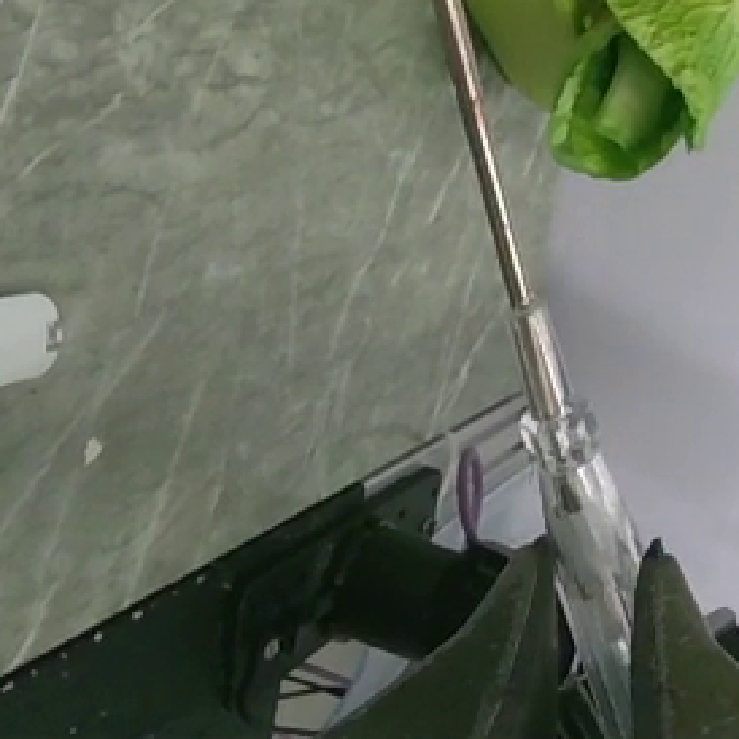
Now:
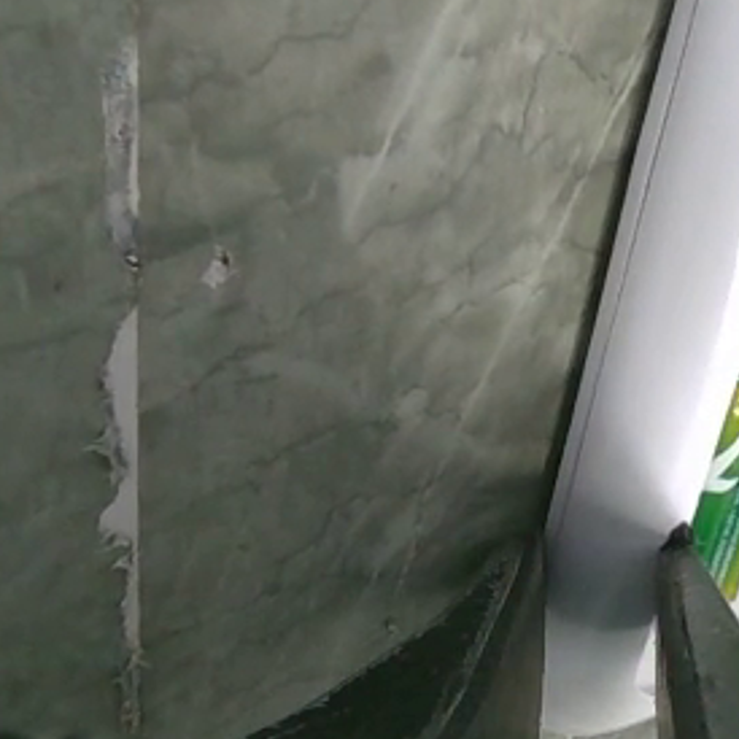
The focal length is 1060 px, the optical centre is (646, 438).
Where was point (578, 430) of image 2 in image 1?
out of view
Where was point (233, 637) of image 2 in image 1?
out of view
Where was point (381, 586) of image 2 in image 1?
out of view
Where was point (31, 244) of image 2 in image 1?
out of view
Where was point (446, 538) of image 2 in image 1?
out of view
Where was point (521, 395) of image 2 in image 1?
out of view
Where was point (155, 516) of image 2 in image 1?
out of view
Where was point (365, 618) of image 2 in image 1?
out of view
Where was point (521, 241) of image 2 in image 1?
out of view
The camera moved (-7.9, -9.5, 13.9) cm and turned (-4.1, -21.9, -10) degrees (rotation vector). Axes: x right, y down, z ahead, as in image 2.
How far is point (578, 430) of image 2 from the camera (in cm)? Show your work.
In image 1: out of view, so can't triangulate
Depth by eye ≈ 13.9 cm
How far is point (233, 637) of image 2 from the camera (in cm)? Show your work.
In image 1: out of view, so can't triangulate
Depth by eye ≈ 11.7 cm
